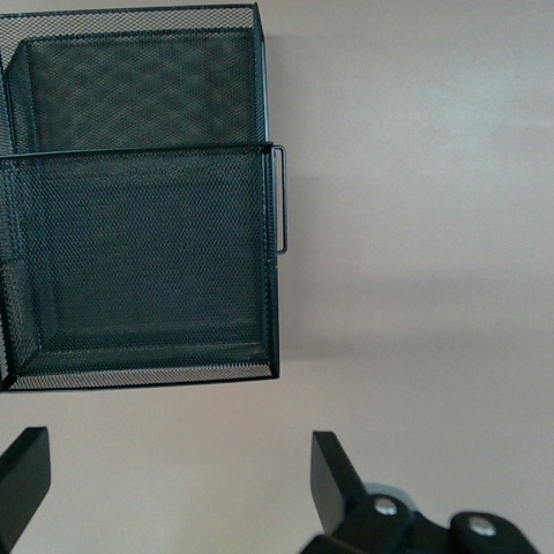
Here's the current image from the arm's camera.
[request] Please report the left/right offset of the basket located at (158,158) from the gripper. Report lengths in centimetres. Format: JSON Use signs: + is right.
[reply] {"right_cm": -3.3}
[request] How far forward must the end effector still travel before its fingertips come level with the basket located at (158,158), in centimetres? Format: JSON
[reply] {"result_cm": 22.1}
